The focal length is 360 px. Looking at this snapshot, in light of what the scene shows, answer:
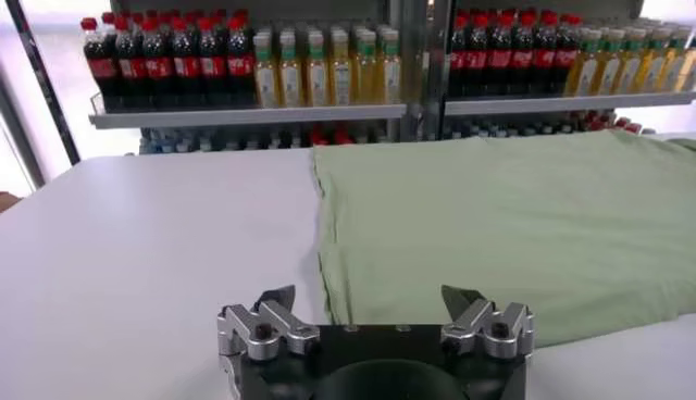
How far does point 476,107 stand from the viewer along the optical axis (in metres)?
1.089

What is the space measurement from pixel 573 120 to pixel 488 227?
125.4 cm

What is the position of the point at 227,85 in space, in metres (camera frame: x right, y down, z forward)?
(-0.339, -0.339, 1.009)

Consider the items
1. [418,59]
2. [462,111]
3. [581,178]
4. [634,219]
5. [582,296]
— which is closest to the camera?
[582,296]

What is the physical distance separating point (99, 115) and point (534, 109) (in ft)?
4.212

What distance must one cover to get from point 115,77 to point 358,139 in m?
0.737

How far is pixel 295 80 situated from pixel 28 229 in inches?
30.31

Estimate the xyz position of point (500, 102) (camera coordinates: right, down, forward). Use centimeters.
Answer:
(46.7, -31.5, 109.3)

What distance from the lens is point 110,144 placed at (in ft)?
5.218

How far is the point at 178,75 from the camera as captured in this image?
0.979 m

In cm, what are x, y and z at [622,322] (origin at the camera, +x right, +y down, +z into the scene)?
(20.4, 8.6, 26.3)

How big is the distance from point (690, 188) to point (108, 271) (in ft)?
2.159

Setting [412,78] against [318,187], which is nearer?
[318,187]

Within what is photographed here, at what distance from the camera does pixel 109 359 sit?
0.784 ft

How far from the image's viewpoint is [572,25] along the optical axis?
3.436 ft

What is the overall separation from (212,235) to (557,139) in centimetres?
54.8

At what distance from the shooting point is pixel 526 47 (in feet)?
3.452

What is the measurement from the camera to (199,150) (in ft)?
3.824

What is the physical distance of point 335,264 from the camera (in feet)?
1.054

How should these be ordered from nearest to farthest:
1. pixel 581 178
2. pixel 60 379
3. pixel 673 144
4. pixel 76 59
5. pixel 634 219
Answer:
pixel 60 379 < pixel 634 219 < pixel 581 178 < pixel 673 144 < pixel 76 59

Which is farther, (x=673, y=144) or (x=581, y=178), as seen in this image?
(x=673, y=144)

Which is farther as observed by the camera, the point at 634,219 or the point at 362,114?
the point at 362,114

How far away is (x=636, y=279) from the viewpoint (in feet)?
0.995
